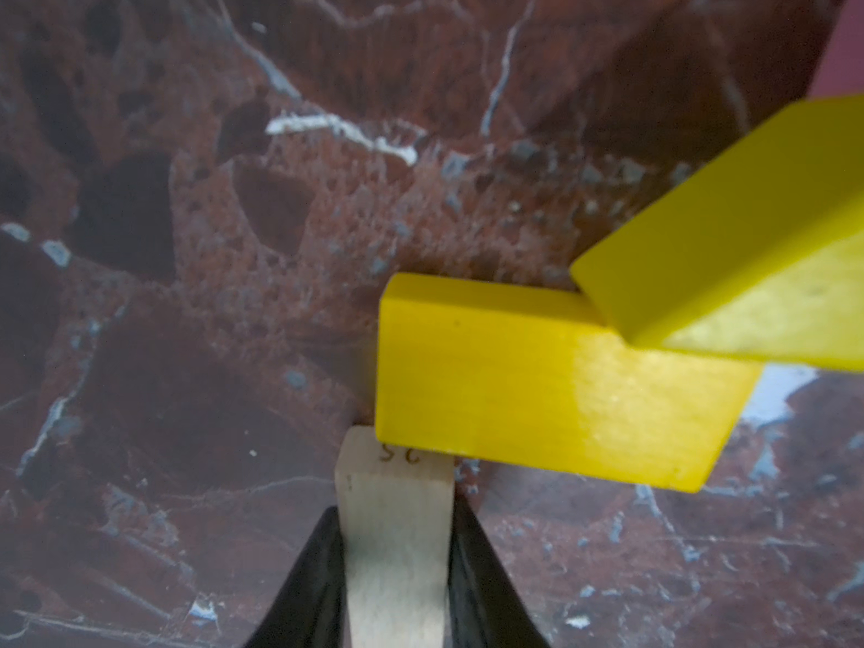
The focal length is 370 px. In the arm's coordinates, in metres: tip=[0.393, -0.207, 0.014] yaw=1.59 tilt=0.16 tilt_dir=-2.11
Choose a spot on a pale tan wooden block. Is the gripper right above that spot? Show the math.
Pale tan wooden block: at (395, 559)
Where the gripper would land: (400, 525)
Error right in the image: about 0.000 m
Error up in the image: about 0.002 m
Image right, in the arm's axes = (cos(yaw), sin(yaw)) = (cos(1.59), sin(1.59)) = (-0.019, 1.000)
Image up, in the arm's axes = (-sin(yaw), cos(yaw)) = (-1.000, -0.019)
Move = error right * image right + error up * image up = 0.000 * (-0.019, 1.000) + 0.002 * (-1.000, -0.019) = (-0.002, 0.000) m
New position = tip + move = (0.393, -0.207) + (-0.002, 0.000) = (0.391, -0.207) m
Distance to move = sqrt((-0.002)^2 + 0.000^2) = 0.002 m
Lined up (within 0.02 m)? 0.002 < 0.02, so yes
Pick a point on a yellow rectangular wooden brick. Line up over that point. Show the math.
Yellow rectangular wooden brick: at (547, 388)
Where the gripper would land: (400, 525)
Error right in the image: about 0.027 m
Error up in the image: about 0.048 m
Image right, in the arm's axes = (cos(yaw), sin(yaw)) = (cos(1.59), sin(1.59)) = (-0.019, 1.000)
Image up, in the arm's axes = (-sin(yaw), cos(yaw)) = (-1.000, -0.019)
Move = error right * image right + error up * image up = 0.027 * (-0.019, 1.000) + 0.048 * (-1.000, -0.019) = (-0.049, 0.026) m
New position = tip + move = (0.393, -0.207) + (-0.049, 0.026) = (0.344, -0.181) m
Distance to move = sqrt((-0.049)^2 + 0.026^2) = 0.055 m
Lined up already (within 0.02 m)? 0.055 >= 0.02, so no
